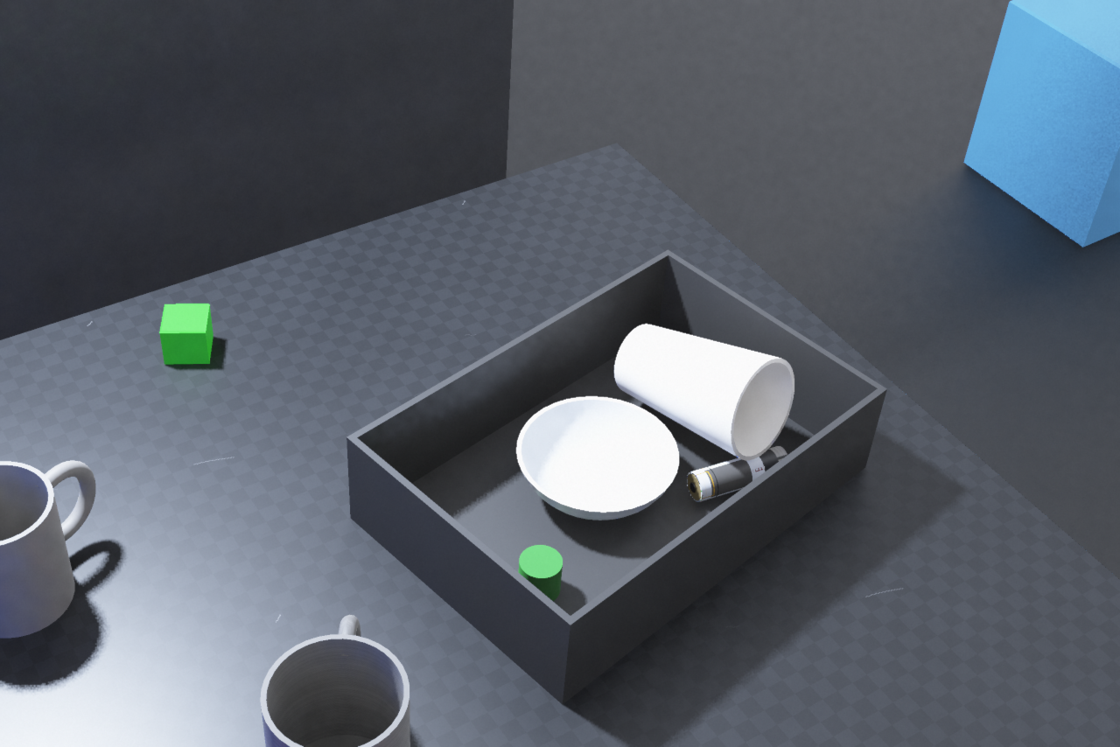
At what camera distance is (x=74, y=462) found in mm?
940

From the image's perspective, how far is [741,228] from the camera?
2662mm

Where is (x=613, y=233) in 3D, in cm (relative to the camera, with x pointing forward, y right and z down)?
(126.1, 4.4, -11.5)

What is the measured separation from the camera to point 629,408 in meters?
1.056

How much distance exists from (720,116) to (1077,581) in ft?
6.630

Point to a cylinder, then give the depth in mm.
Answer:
[542,568], 950 mm

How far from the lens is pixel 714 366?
101.8 cm

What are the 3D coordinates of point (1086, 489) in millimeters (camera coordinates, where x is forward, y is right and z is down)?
(2233, 769, 169)

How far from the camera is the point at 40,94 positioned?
1240 millimetres

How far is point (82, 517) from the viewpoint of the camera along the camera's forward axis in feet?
3.160

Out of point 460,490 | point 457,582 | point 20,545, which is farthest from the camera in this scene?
point 460,490

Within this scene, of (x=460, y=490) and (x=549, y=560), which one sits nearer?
(x=549, y=560)

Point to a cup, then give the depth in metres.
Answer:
[709,387], 1.013 metres

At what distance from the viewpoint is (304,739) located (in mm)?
868

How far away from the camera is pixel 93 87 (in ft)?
4.143

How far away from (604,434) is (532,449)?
5.6cm

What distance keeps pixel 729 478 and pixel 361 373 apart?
0.282 meters

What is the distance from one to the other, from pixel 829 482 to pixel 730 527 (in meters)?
0.118

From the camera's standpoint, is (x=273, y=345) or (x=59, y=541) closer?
(x=59, y=541)
